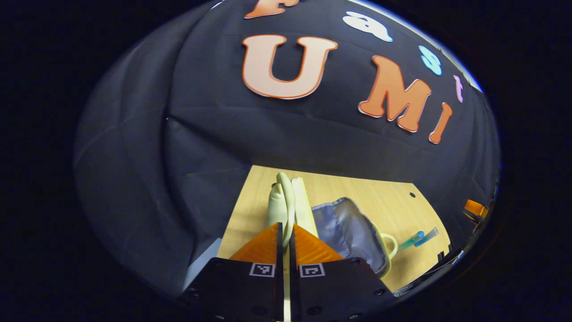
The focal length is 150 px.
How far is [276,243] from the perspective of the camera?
78mm

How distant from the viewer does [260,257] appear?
6.3cm

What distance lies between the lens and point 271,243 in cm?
7.9

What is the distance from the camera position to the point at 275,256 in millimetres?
65

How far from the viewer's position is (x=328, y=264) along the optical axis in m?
0.053

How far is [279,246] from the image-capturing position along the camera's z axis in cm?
7.5

